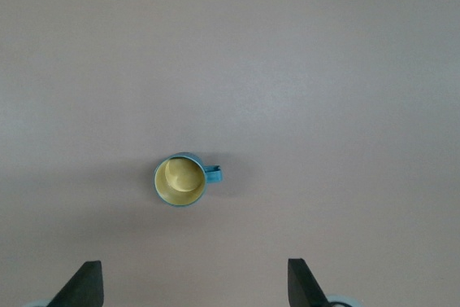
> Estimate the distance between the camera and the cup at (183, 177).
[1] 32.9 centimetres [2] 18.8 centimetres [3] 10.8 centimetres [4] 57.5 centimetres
4
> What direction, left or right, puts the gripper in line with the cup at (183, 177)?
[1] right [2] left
2
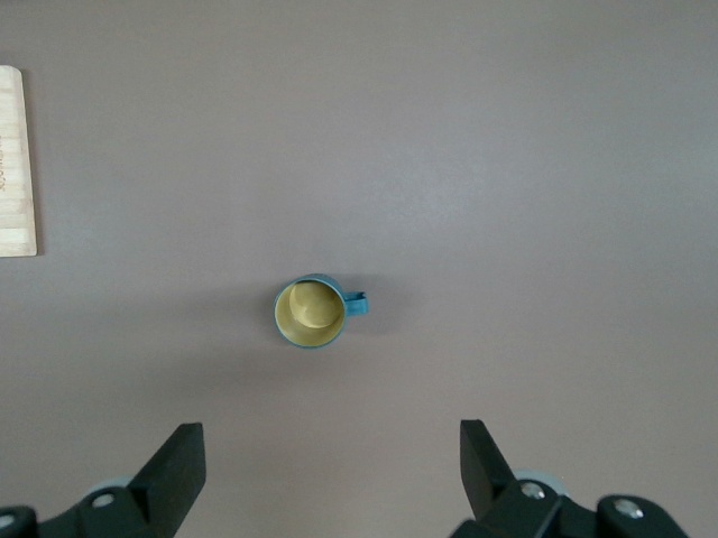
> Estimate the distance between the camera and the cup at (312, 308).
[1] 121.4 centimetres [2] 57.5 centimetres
2
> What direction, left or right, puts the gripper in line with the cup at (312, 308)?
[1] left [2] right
1
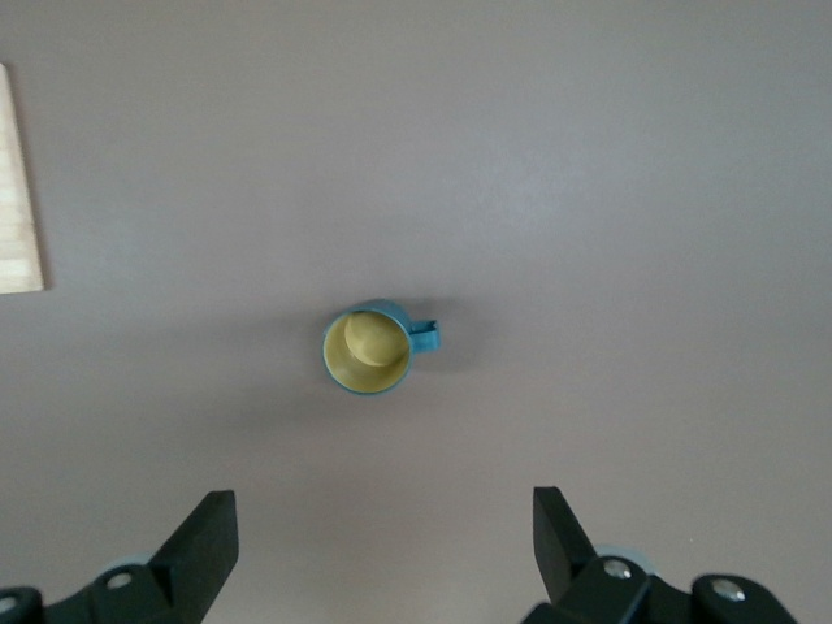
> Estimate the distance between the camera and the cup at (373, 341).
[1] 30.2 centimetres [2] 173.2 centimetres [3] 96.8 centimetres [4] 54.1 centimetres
4
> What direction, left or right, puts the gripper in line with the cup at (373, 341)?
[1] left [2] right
1
